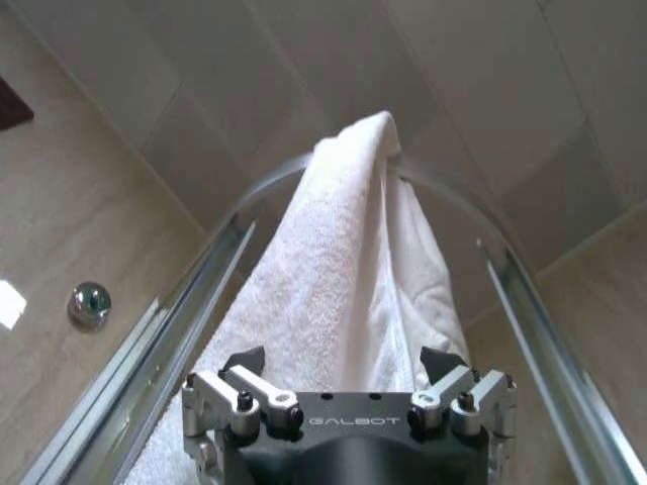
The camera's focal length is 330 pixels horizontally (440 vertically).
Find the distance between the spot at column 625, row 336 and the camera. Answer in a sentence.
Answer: It's roughly 0.874 m from the lens.
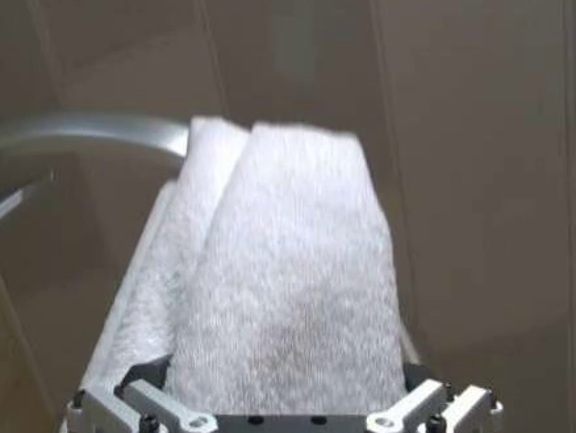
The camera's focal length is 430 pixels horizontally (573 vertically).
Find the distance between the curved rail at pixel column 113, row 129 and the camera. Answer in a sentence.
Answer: It's roughly 0.464 m from the lens.
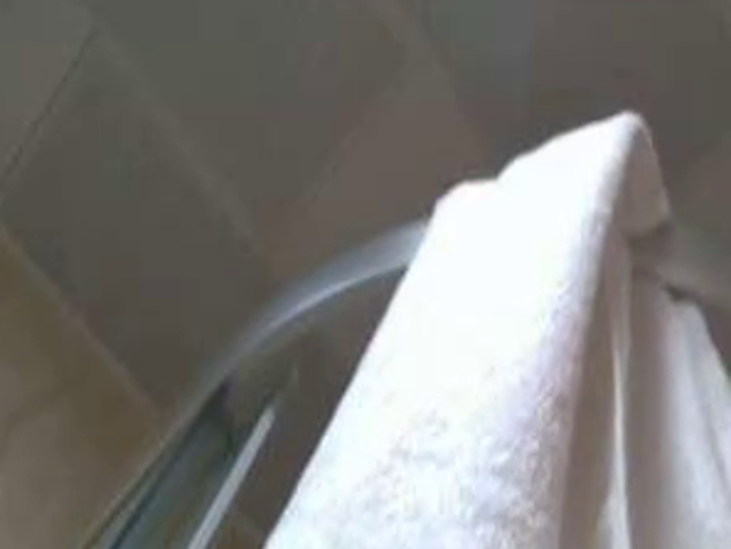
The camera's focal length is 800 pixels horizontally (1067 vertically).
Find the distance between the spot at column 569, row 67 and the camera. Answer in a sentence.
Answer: It's roughly 0.949 m from the lens.
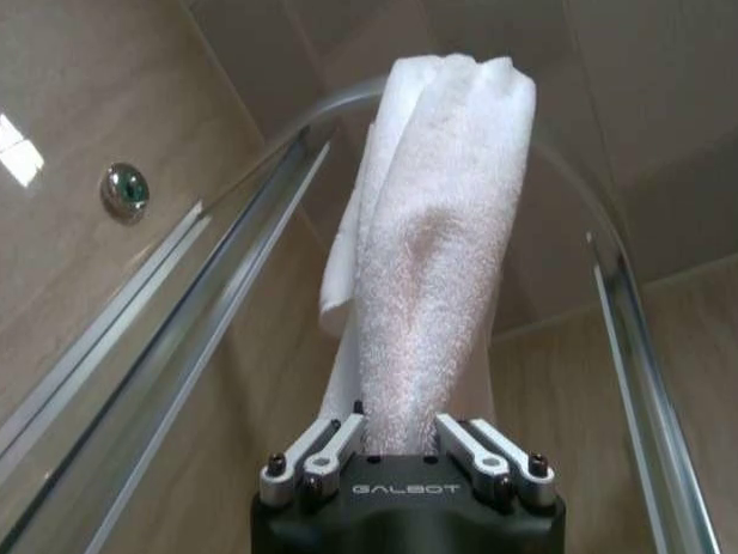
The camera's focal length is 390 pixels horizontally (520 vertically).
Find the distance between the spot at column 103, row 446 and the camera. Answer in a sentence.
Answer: It's roughly 0.371 m from the lens.
